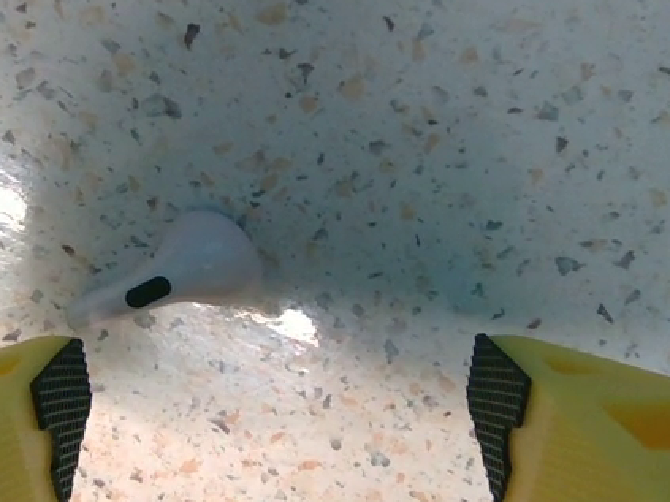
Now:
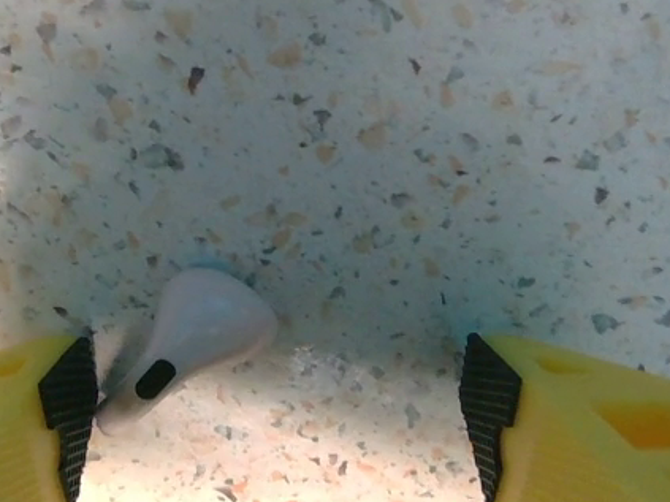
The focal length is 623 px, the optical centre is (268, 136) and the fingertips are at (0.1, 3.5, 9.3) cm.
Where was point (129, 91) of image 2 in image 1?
[131, 45]
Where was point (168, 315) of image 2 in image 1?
[166, 255]
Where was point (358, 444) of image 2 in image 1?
[341, 378]
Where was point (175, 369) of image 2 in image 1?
[169, 290]
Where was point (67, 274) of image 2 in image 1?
[74, 215]
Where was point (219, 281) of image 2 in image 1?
[212, 223]
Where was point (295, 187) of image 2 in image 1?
[281, 135]
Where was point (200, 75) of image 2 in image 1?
[195, 31]
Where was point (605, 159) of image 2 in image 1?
[564, 110]
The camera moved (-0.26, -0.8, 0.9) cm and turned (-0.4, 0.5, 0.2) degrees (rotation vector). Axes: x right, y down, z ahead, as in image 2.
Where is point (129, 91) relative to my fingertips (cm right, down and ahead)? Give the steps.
Same point in image 1: (131, 45)
Lens distortion: small
With the camera's turn undone = (131, 45) rotated by (0.4, -0.5, -0.2) degrees = (125, 41)
Shift in y = 41 - 91 = -50 px
Pixels from centre = 41 - 136 = -95 px
Depth = (focal length * move down - pixels from centre * move ahead) / shift = (623 * (-0.8) - (-95) * 0.9) / (-50) = (-498.4 - (-85.5)) / (-50) = -412.9 / (-50) = 8.3 cm
Right of the camera = (x - centre x) * depth / focal length = (129 - 268) * 8.3 / 623 = -1.9 cm
Down from the camera = (y - centre y) * depth / focal length = (91 - 136) * 8.3 / 623 = -0.6 cm
From the fingertips = (right, down, depth) - fingertips = (-1.9, -0.6, 8.3) - (0.1, 3.5, 9.3) = (-2.0, -4.1, -1.0) cm
If I closed now, would that point be between the fingertips? no
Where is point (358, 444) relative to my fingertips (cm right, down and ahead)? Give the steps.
Same point in image 1: (341, 378)
Lens distortion: small
With the camera's turn undone = (341, 378) rotated by (0.4, -0.5, -0.2) degrees = (336, 373)
Shift in y = 373 - 444 = -71 px
Pixels from centre = 373 - 136 = 237 px
Depth = (focal length * move down - pixels from centre * move ahead) / shift = (623 * (-0.8) - 237 * 0.9) / (-71) = (-498.4 - 213.3) / (-71) = -711.7 / (-71) = 10.0 cm
Right of the camera = (x - centre x) * depth / focal length = (358 - 268) * 10.0 / 623 = 1.4 cm
Down from the camera = (y - centre y) * depth / focal length = (444 - 136) * 10.0 / 623 = 4.9 cm
From the fingertips = (right, down, depth) - fingertips = (1.4, 4.9, 10.0) - (0.1, 3.5, 9.3) = (1.3, 1.4, 0.7) cm
If I closed now, would that point be between the fingertips? maybe
